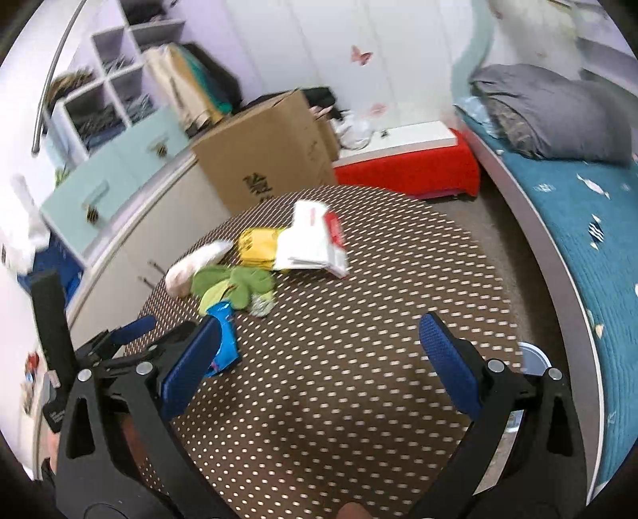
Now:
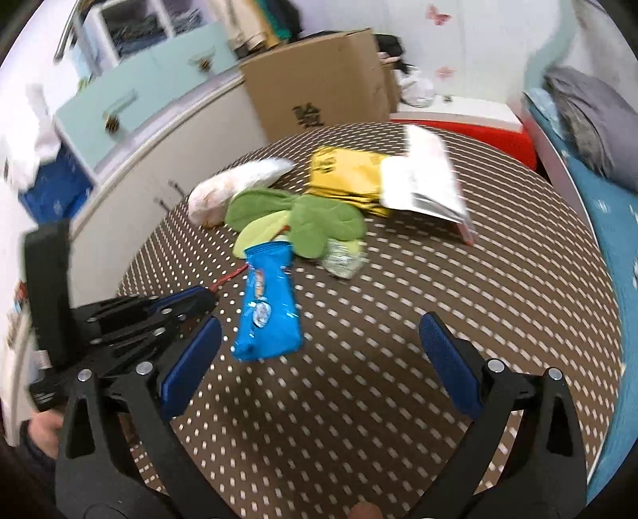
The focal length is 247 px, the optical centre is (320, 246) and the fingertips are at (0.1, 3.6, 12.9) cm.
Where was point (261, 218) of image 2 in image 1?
[213, 286]
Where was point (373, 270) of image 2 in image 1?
[280, 309]
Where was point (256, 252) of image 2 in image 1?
[212, 310]
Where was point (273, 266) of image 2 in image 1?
[221, 317]
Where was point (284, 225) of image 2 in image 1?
[226, 289]
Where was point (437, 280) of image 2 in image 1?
[320, 308]
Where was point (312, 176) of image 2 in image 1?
[241, 253]
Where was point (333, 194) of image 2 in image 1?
[255, 262]
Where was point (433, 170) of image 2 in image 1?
[309, 234]
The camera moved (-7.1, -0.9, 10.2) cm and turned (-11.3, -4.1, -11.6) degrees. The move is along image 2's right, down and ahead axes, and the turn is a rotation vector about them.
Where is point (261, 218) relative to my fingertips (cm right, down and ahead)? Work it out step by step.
In image 1: (213, 286)
Lens distortion: too large to triangulate
Estimated depth ≈ 22.3 cm
Right of the camera ≈ -5.5 cm
Down from the camera ≈ -2.6 cm
Offset = (right, down, depth) − fingertips = (-5.5, -2.6, 22.3) − (0.1, 3.6, 12.9) = (-5.6, -6.2, 9.4) cm
Between the fingers? no
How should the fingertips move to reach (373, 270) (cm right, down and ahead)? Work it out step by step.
In image 1: (280, 309)
Lens distortion: small
Without the rotation = (280, 309) rotated by (11.3, 4.1, 11.6) degrees = (292, 252)
Disparity in x = 292 − 373 = -81 px
Pixels from centre = 292 − 320 = -28 px
Depth = (focal length × move right − pixels from centre × move ahead) ÷ disparity = (247 × (-7.1) − (-28) × 10.2) ÷ (-81) = (-1753.7 − (-285.6)) ÷ (-81) = -1468.1 ÷ (-81) = 18.1 cm
Right of the camera = (x − centre x) × depth ÷ focal length = (373 − 320) × 18.1 ÷ 247 = 3.9 cm
Down from the camera = (y − centre y) × depth ÷ focal length = (270 − 246) × 18.1 ÷ 247 = 1.8 cm
Offset = (right, down, depth) − fingertips = (3.9, 1.8, 18.1) − (0.1, 3.6, 12.9) = (3.8, -1.8, 5.2) cm
Between the fingers? no
